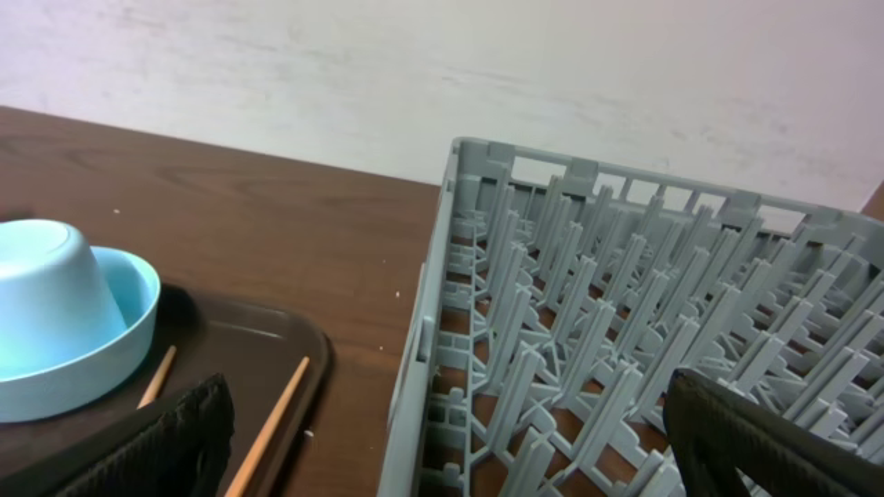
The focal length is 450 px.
Q: Sideways and up-down adjustment to point the claw at the chopstick at (243, 474)?
A: Shift it 10.2 centimeters left and 13.4 centimeters down.
Q: Tell me whether the jaws would still fall short of the chopstick at (243, 474) once pushed 5 centimeters along their axis. (Y/N)
A: Y
Q: Gripper needs to go left or right to reach the cup at (60, 311)?
A: Left for the cup at (60, 311).
Q: Measured only along the gripper's pointing direction, how far away from the fingertips is the cup at (60, 311)?
A: The cup at (60, 311) is 12.5 centimeters ahead.
